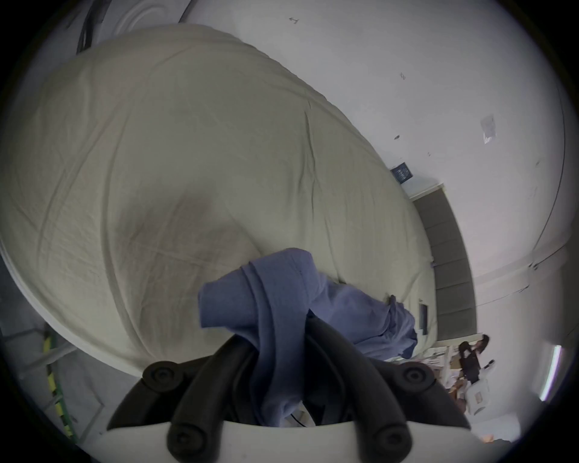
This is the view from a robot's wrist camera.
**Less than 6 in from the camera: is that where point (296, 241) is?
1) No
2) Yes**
1)

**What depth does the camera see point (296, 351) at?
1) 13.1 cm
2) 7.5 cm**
2)

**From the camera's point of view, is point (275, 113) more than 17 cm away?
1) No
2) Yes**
2)

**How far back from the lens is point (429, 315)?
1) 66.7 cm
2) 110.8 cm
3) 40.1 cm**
1)

